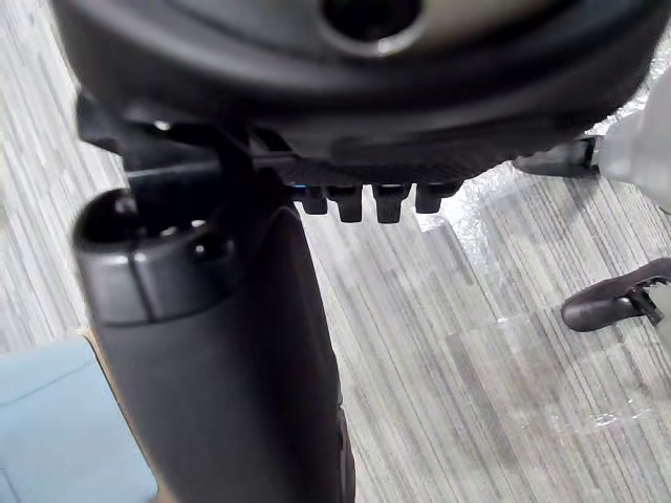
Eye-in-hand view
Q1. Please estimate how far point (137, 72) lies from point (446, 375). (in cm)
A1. It comes to 69.8 cm.

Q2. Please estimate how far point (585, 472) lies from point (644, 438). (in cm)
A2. It comes to 12.2 cm.

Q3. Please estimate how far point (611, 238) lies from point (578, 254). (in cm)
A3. It comes to 5.6 cm.

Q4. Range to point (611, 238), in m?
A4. 0.537 m from the camera.

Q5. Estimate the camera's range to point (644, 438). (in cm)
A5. Estimated at 56.0 cm.

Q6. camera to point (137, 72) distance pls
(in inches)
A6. The depth is 1.7 in.

